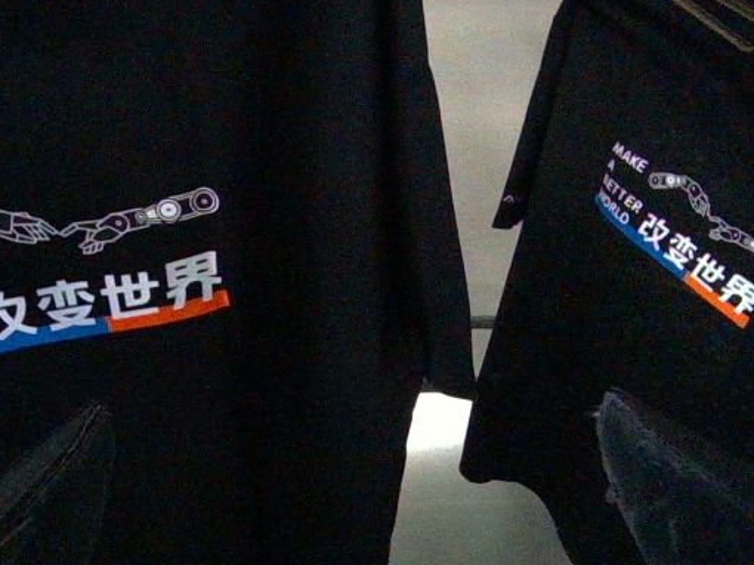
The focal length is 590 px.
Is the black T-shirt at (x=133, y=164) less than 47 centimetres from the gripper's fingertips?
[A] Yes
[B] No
A
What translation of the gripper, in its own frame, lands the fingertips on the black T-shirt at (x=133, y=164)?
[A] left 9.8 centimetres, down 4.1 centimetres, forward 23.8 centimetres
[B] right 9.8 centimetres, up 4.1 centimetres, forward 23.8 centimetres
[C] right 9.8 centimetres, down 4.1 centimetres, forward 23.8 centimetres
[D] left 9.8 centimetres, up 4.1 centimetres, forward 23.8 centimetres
A
